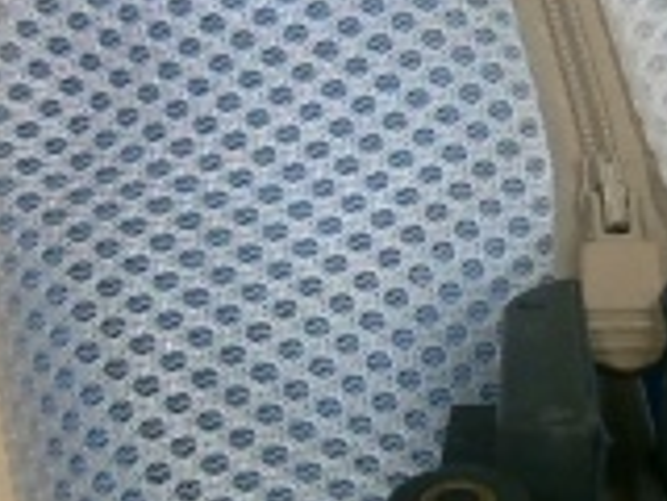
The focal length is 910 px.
What's the range from the camera to the spot at (373,185)?
10.4 cm
in the picture how much farther away the spot at (31,64) is than the spot at (514,52)
2.9 cm
distance from camera to the spot at (231,98)?
11.1 cm
Estimate depth: the spot at (243,60).
11.7 cm
Camera distance of the spot at (481,457)?
7.7 cm
Camera-to-spot at (410,22) range?
10.7 cm
